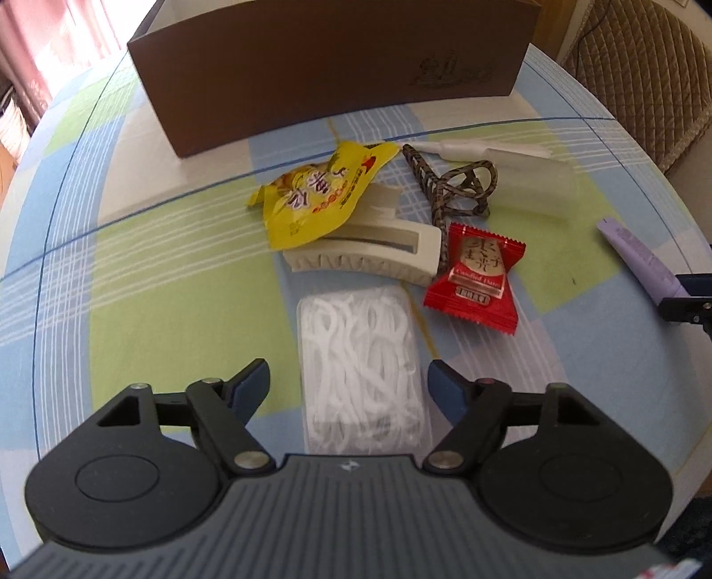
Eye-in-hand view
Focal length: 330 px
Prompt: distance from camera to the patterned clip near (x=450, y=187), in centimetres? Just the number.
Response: 19.6

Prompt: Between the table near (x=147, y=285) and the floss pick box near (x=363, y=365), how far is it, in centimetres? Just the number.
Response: 15.5

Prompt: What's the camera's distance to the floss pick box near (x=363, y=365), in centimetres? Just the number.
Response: 14.9

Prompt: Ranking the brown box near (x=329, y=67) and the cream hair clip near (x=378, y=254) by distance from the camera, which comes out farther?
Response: brown box

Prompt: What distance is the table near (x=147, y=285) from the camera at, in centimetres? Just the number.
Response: 19.6

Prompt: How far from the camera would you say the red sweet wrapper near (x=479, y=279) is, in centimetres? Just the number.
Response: 16.4

